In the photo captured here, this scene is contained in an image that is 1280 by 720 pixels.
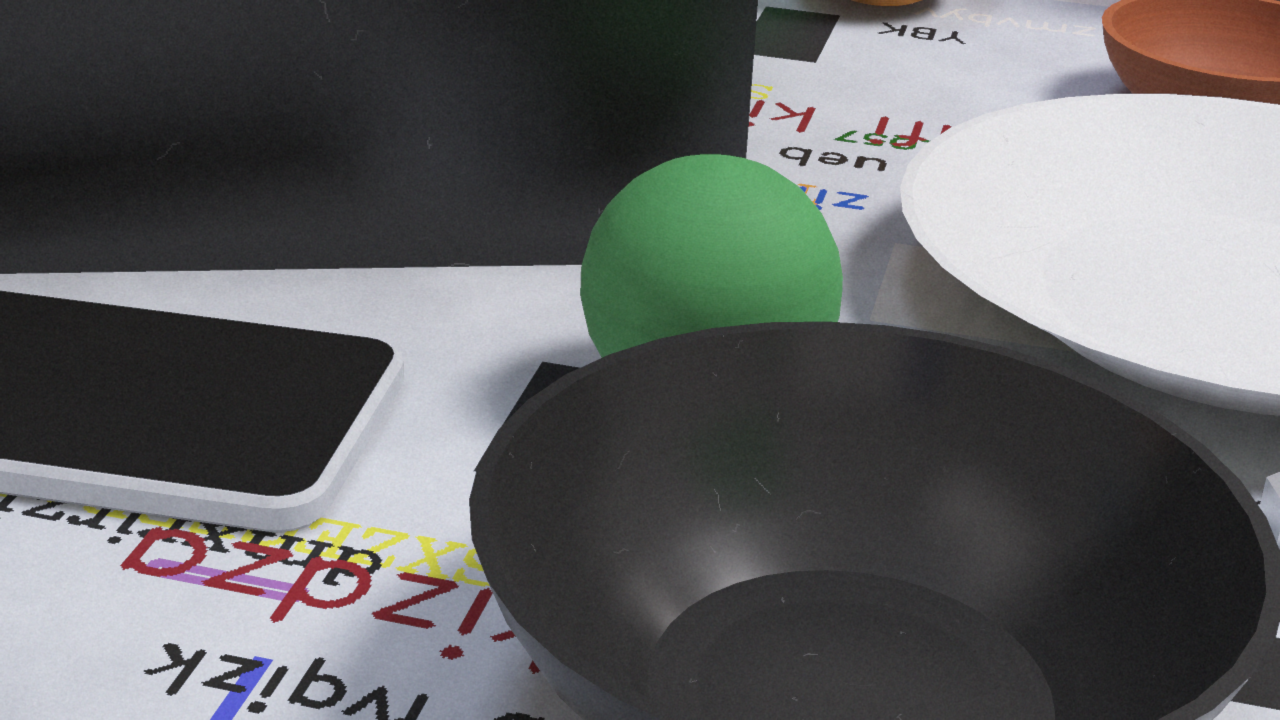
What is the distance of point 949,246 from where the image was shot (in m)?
0.467

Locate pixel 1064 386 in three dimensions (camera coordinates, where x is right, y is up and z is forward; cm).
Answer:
(8.0, -0.5, 36.6)

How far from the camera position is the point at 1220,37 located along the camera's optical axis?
0.625 metres

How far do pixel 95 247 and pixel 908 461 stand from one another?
0.701ft

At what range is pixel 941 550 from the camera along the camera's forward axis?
0.371 meters

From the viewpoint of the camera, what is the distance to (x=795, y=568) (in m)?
0.372

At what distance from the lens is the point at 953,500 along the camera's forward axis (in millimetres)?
374

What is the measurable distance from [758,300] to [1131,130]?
19.1 centimetres

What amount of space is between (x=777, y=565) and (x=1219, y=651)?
0.292ft

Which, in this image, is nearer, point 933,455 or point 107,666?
point 107,666

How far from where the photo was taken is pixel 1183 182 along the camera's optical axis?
53.5 cm

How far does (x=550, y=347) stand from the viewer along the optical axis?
1.493ft

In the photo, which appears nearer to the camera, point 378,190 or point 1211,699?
point 1211,699

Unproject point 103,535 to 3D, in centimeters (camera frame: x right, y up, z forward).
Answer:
(-10.4, -3.4, 38.0)

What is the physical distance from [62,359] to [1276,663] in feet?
0.843

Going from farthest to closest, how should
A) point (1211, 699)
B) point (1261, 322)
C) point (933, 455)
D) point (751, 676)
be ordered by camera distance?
point (1261, 322) > point (933, 455) > point (751, 676) > point (1211, 699)

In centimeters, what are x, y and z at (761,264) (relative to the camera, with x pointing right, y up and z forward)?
(2.5, 1.9, 39.6)

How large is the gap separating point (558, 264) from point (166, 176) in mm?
98

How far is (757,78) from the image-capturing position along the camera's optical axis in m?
0.616

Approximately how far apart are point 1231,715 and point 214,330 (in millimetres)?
231

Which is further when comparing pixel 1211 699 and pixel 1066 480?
pixel 1066 480

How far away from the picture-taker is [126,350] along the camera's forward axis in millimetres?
428

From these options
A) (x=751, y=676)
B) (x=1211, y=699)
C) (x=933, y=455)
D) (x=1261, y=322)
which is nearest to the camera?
(x=1211, y=699)
